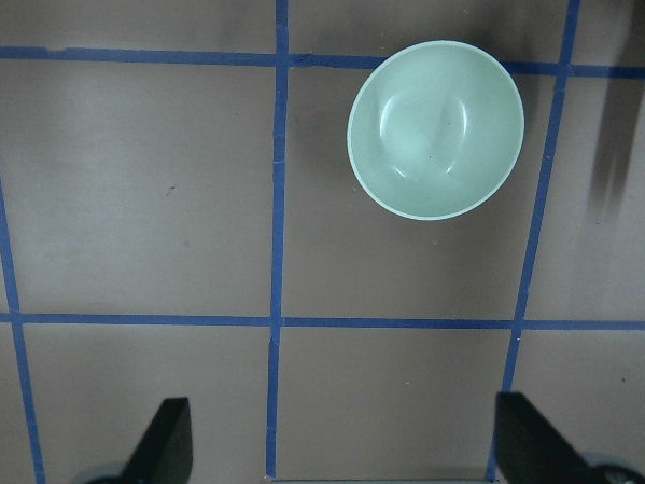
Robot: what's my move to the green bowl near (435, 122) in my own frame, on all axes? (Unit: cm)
right: 10.1 cm, then up: 11.5 cm, then forward: 28.5 cm
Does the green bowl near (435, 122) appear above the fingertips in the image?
yes
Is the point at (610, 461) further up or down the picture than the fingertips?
down
